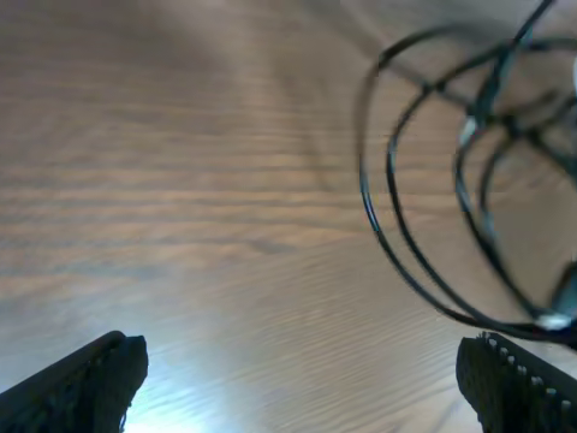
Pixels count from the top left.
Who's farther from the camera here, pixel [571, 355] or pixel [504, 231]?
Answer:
pixel [571, 355]
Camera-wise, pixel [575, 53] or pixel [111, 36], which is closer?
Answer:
pixel [111, 36]
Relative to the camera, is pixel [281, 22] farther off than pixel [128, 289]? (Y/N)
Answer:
Y
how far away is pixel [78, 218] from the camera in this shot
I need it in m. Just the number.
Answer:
0.231
